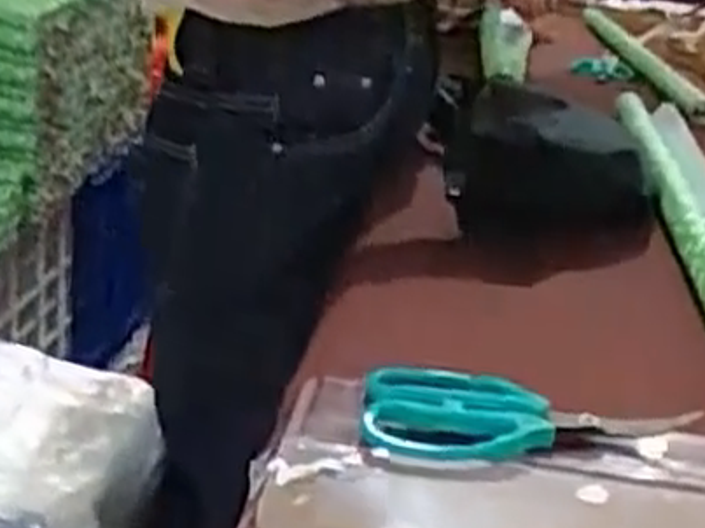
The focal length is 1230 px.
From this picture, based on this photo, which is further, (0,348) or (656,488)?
(0,348)

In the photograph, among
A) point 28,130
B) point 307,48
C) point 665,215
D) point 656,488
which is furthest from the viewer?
point 28,130

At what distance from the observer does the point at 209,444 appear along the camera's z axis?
1018 mm

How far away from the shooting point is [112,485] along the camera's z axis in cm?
94.0

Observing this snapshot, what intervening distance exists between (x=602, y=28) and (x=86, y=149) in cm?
83.0

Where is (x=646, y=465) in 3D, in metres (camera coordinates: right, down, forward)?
(0.130, 0.090, 0.536)

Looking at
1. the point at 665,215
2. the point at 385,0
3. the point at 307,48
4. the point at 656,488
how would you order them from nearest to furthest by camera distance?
the point at 656,488, the point at 665,215, the point at 307,48, the point at 385,0

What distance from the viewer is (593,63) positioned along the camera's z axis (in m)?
1.632

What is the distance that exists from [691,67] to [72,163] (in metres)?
0.985

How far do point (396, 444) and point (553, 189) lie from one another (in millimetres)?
480

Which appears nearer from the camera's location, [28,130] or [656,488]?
[656,488]

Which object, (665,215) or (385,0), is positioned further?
(385,0)

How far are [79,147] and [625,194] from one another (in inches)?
48.26

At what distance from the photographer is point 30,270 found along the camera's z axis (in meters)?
1.949

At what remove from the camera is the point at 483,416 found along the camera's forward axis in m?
0.541

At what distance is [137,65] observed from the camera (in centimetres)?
207.4

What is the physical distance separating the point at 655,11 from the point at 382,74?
1.066 meters

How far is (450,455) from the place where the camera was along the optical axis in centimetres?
52.3

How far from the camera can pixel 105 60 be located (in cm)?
203.8

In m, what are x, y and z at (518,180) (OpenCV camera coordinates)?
(0.133, -0.066, 0.971)

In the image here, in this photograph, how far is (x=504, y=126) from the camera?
0.936 meters

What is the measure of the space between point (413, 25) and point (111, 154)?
1064mm

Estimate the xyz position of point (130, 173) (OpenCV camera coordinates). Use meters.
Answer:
(-0.357, -0.146, 2.025)
